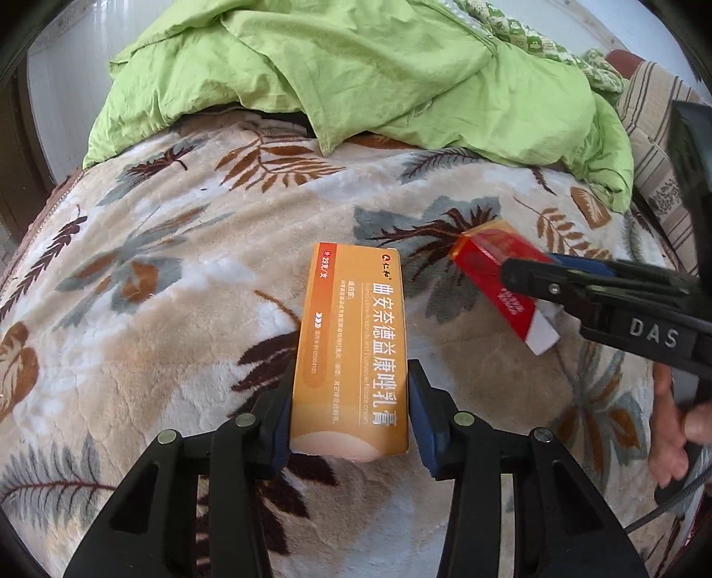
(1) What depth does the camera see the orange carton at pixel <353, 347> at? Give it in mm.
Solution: about 109 mm
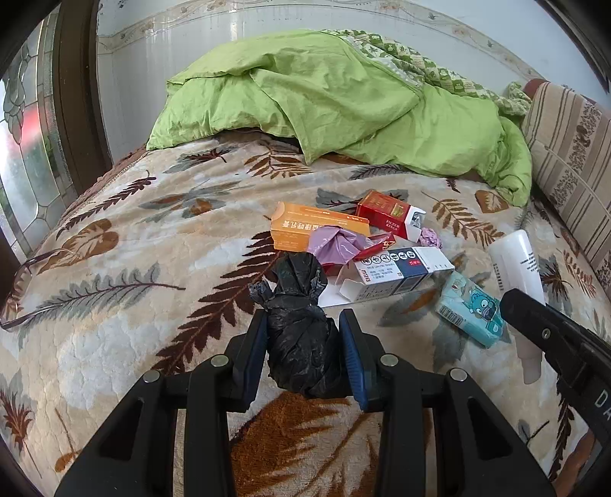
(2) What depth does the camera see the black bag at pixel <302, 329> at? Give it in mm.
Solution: about 101 mm
